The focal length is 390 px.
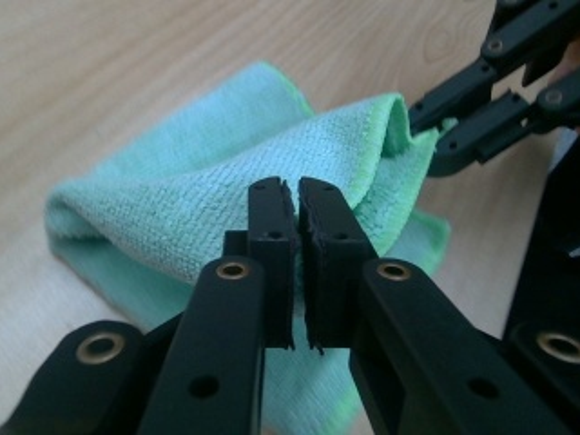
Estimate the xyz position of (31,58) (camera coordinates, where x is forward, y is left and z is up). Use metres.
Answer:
(0.174, 0.120, 0.074)

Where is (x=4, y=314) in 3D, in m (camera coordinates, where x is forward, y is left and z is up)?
(0.130, 0.099, -0.034)

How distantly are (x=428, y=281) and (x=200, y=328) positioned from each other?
0.041 metres

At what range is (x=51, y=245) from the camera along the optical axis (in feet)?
0.469

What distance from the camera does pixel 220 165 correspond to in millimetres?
118

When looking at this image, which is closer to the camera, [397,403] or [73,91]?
[397,403]

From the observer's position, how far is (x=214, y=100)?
192 mm

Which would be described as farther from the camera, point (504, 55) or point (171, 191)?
point (504, 55)

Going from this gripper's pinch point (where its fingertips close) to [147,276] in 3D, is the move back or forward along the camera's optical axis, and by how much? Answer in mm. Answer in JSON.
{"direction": "forward", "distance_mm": 30}

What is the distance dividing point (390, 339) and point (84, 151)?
0.501 ft

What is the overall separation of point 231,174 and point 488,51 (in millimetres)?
125

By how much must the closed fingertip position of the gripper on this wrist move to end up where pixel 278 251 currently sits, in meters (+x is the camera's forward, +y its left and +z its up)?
(-0.032, 0.005, 0.001)

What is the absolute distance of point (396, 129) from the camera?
14.0 centimetres

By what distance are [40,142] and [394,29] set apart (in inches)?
9.21

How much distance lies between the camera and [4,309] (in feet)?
0.427

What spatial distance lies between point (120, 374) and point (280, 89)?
176mm

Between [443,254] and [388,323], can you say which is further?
[443,254]

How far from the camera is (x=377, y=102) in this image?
12.7 centimetres

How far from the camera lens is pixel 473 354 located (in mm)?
56

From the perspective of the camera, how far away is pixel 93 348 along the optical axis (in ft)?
0.192

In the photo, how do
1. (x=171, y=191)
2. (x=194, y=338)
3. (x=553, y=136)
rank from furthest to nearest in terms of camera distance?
(x=553, y=136)
(x=171, y=191)
(x=194, y=338)

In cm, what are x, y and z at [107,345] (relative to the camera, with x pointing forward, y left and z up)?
(6.0, 2.9, -2.0)

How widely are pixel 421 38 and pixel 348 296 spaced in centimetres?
25.5

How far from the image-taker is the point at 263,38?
23.0 centimetres

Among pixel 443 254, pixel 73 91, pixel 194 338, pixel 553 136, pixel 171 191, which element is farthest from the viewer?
pixel 553 136

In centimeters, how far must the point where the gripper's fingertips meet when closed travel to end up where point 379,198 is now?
3.1

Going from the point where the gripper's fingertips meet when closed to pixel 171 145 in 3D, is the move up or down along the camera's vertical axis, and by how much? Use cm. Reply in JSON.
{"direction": "up", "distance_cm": 4.0}
